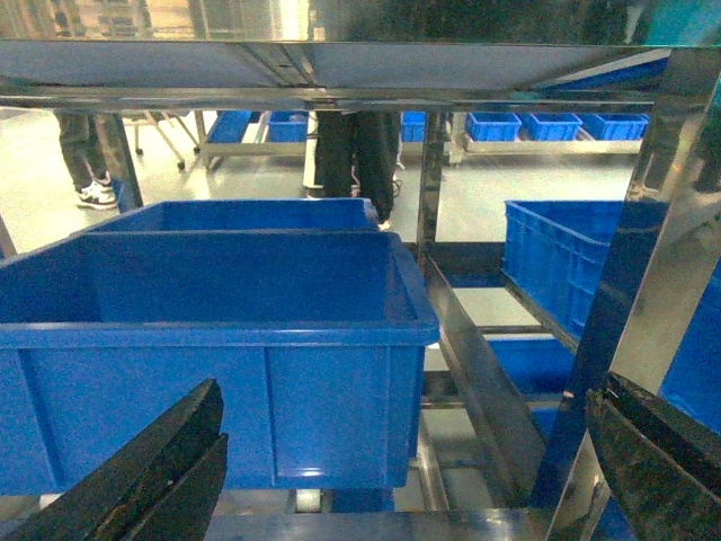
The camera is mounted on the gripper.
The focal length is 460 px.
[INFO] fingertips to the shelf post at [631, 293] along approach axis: 13.5 centimeters
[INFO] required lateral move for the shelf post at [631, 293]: right
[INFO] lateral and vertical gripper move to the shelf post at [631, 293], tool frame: right by 13.4 centimeters / down by 6.2 centimeters
